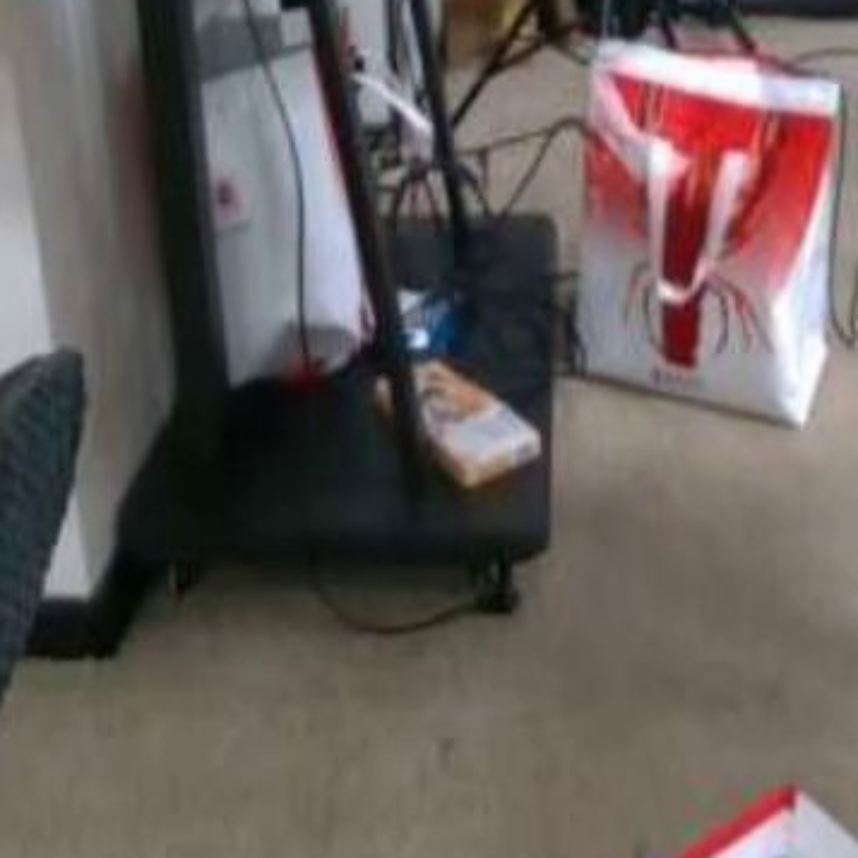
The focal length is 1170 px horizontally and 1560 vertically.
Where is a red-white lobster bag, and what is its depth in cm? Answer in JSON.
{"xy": [715, 157], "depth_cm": 127.8}
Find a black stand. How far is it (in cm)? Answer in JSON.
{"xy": [265, 469], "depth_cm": 114.9}
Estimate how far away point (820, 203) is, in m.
1.26
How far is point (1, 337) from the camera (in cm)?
96.9
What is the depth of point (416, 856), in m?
0.87
